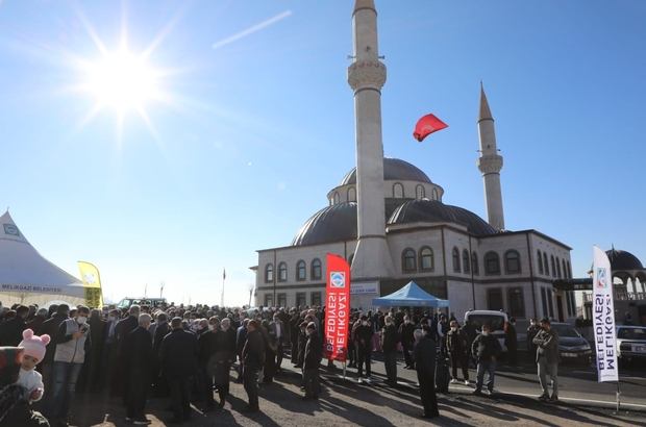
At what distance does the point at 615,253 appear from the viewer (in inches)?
1785

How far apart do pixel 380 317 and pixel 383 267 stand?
1187 cm

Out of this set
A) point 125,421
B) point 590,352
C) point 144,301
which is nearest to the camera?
point 125,421

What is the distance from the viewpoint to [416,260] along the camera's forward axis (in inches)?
1186

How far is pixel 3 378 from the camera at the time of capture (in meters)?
3.01

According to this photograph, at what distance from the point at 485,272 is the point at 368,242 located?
9887 mm

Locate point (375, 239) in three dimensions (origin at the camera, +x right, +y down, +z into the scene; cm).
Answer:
(359, 174, 3000)

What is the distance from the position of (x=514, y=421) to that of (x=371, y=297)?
21403 millimetres

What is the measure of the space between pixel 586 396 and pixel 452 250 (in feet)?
66.4

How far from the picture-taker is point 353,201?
4259cm

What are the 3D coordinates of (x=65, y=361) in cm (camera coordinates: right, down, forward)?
(-408, 235, 696)

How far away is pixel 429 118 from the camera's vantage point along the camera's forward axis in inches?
1144

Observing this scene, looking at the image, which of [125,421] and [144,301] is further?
[144,301]

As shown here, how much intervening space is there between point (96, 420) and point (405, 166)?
39.8 m

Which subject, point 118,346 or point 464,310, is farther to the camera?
point 464,310

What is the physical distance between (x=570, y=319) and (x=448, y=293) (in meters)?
17.4

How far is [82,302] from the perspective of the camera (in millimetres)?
22094

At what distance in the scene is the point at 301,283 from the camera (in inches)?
1439

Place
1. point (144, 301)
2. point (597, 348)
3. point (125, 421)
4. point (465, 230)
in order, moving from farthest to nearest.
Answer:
point (465, 230)
point (144, 301)
point (597, 348)
point (125, 421)

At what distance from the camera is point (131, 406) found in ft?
24.3

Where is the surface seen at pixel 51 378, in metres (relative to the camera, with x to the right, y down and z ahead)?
(-4.36, 2.65, 7.06)

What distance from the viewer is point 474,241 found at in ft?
108
